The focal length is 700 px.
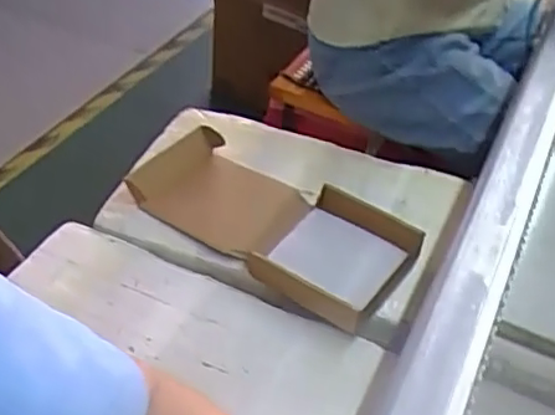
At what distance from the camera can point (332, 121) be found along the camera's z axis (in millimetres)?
1219

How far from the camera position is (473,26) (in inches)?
46.77

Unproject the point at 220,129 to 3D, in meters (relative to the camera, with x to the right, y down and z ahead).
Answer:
(-0.085, -0.115, 1.039)

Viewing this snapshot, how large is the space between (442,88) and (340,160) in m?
0.193

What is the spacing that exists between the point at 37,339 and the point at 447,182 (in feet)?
2.489

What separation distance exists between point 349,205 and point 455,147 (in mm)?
299

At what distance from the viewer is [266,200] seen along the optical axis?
0.938 m

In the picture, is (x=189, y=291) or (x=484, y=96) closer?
(x=189, y=291)

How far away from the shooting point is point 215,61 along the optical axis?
92.11 inches

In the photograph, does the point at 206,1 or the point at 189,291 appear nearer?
the point at 189,291

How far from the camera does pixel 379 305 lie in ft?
2.668

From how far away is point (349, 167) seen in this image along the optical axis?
101.2cm

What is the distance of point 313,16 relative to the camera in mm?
1245

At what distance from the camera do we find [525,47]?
3.896ft

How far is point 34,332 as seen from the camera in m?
0.309

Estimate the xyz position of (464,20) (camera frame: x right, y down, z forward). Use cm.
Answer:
(30.9, -30.8, 115.6)

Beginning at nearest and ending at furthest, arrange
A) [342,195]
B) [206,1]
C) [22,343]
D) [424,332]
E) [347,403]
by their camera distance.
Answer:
[22,343], [424,332], [347,403], [342,195], [206,1]

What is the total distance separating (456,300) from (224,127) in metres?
0.609

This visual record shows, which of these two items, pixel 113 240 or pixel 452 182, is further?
pixel 452 182

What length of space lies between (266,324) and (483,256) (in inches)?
12.14

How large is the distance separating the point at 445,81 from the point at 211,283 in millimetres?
493

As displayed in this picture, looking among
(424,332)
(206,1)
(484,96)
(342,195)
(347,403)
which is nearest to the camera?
(424,332)

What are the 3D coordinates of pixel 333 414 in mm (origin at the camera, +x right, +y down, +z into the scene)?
(57, 210, 705)
